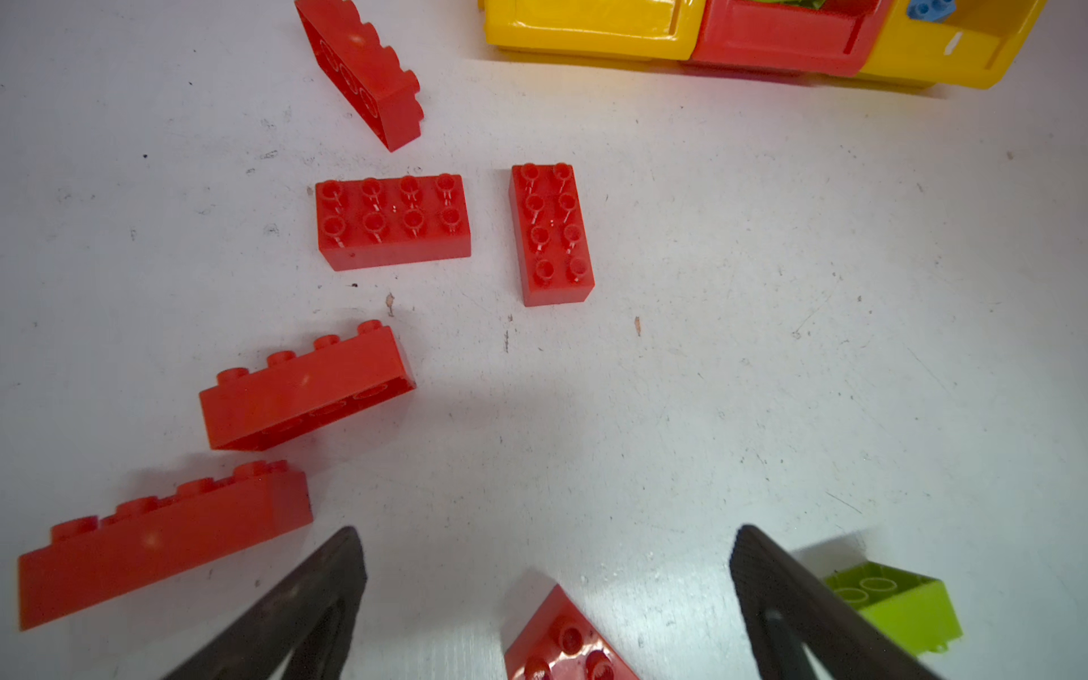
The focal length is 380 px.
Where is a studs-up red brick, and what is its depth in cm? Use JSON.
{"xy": [262, 407], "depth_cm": 13.0}
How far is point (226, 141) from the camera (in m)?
0.185
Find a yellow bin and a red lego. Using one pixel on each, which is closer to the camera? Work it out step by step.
Yellow bin: at (644, 29), depth ≈ 21.1 cm
Red lego: at (103, 558), depth ≈ 11.1 cm
Compare the depths: 11.1 < 21.1
Closer to the camera: red lego
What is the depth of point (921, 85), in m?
0.292
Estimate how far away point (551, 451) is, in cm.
17.4
